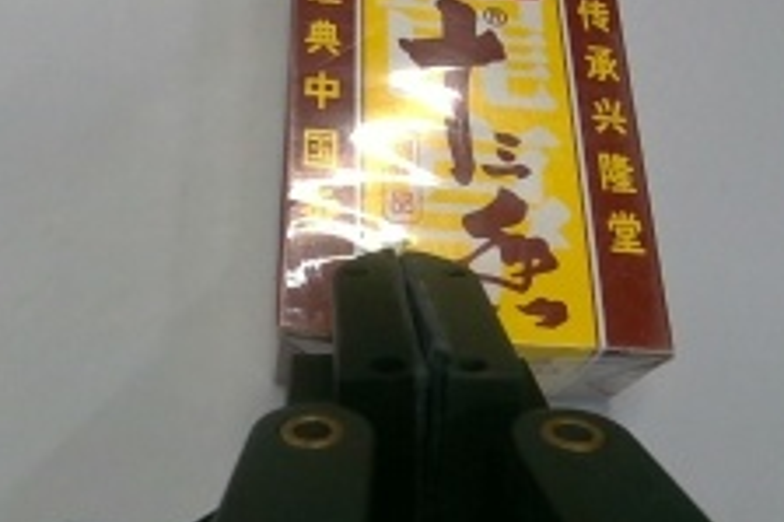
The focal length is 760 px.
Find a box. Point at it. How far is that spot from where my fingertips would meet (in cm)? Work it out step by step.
Where the fingertips would meet: pixel (414, 350), depth ≈ 11.2 cm
Box: pixel (463, 141), depth ≈ 11.3 cm
Ahead = object depth − fingertip depth = 11.3 − 11.2 = 0.1 cm
Right of the fingertips ≈ 0.8 cm
Down from the fingertips ≈ -3.1 cm
Distance = √(ahead² + right² + down²) = √(0.1² + 0.8² + (-3.1)²) = 3.2 cm
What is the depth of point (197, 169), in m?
0.139
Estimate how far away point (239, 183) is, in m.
0.139
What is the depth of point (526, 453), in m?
0.071
